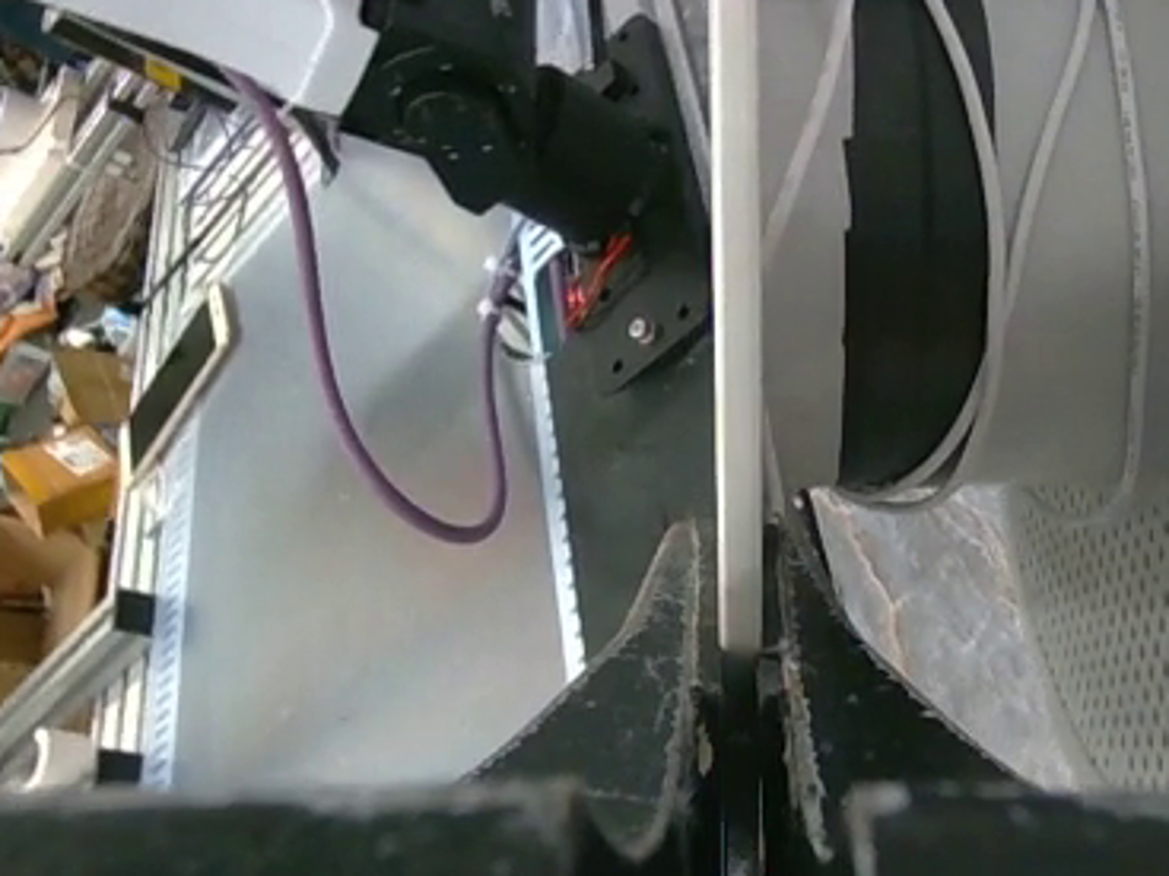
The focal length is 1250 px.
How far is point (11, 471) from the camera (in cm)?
255.9
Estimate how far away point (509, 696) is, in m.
0.51
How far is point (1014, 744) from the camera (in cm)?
34.7
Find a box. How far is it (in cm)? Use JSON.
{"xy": [55, 480], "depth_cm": 258.7}
